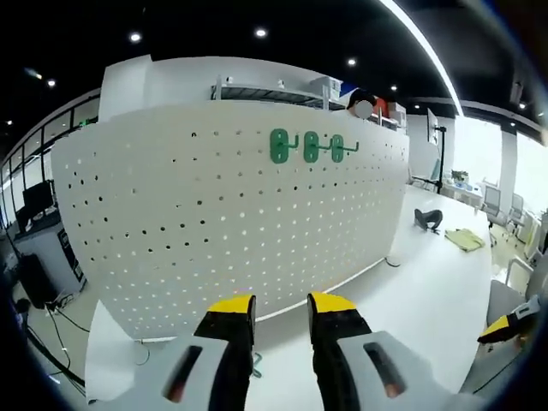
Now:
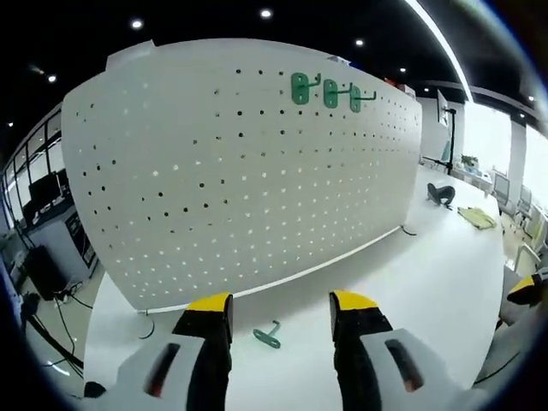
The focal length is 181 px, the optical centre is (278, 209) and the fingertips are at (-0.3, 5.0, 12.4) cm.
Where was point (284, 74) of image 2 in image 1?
[262, 133]
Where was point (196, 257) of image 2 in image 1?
[182, 289]
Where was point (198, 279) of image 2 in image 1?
[182, 308]
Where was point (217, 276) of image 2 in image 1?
[201, 306]
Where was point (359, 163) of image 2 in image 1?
[340, 209]
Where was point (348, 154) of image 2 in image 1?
[330, 202]
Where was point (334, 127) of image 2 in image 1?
[314, 180]
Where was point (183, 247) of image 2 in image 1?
[169, 280]
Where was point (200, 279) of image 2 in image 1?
[185, 308]
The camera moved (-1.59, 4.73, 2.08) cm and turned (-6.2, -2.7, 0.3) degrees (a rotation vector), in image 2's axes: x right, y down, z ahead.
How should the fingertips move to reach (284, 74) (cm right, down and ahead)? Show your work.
Same point in image 1: (262, 133)
Lens distortion: too large to triangulate
Depth ≈ 17.5 cm
Right of the camera ≈ 0.8 cm
Down from the camera ≈ -16.5 cm
From the fingertips = (right, down, depth) − fingertips = (0.8, -16.5, 17.5) − (-0.3, 5.0, 12.4) = (1.1, -21.5, 5.1) cm
Between the fingers? no
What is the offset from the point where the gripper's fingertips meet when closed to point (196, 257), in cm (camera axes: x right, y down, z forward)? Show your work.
Same point in image 1: (182, 289)
Lens distortion: too large to triangulate
Depth ≈ 22.7 cm
Right of the camera ≈ -11.3 cm
Down from the camera ≈ 6.6 cm
From the fingertips = (right, down, depth) − fingertips = (-11.3, 6.6, 22.7) − (-0.3, 5.0, 12.4) = (-11.0, 1.6, 10.3) cm
Between the fingers? no
